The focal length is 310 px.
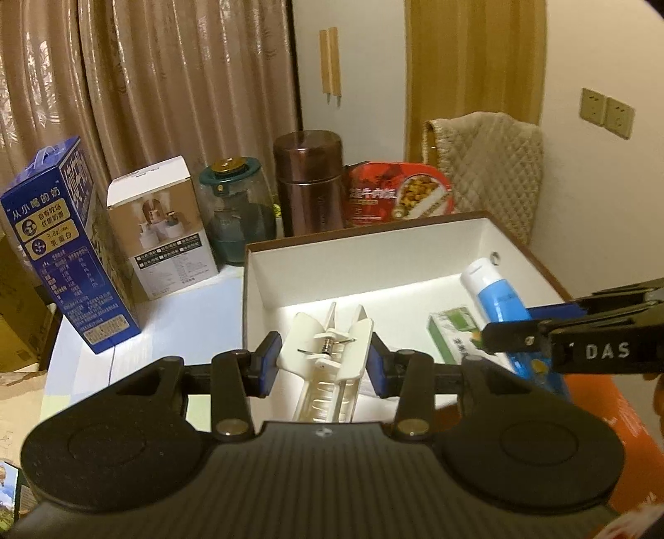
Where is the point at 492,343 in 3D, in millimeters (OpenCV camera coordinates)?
(100, 48, 159)

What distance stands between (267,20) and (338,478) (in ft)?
4.670

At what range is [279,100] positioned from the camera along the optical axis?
3.996ft

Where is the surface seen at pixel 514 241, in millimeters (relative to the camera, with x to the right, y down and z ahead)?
(248, -29, 347)

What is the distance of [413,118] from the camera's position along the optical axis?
0.565 metres

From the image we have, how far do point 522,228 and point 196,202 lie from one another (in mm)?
846

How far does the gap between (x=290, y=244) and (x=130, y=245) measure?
0.797ft

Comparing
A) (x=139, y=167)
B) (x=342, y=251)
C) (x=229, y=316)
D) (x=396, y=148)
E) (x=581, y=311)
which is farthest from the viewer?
(x=139, y=167)

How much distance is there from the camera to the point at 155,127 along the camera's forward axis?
1091 millimetres

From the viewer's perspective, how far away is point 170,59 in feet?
3.064

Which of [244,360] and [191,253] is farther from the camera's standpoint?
[191,253]

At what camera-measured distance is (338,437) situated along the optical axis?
0.057 meters

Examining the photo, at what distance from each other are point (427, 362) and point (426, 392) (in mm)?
21

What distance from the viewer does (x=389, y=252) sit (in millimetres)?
406

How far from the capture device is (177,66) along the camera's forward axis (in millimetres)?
956

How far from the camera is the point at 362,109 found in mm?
737

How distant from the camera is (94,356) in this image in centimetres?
36.2

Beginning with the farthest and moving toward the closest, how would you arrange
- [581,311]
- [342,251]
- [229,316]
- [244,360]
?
1. [229,316]
2. [342,251]
3. [581,311]
4. [244,360]

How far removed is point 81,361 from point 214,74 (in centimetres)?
113.6

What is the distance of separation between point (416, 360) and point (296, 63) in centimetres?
132.1

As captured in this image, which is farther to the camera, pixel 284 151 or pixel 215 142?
pixel 215 142

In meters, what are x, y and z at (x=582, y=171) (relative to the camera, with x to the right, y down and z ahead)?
(0.716, -0.255, 0.601)

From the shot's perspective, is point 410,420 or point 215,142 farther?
point 215,142
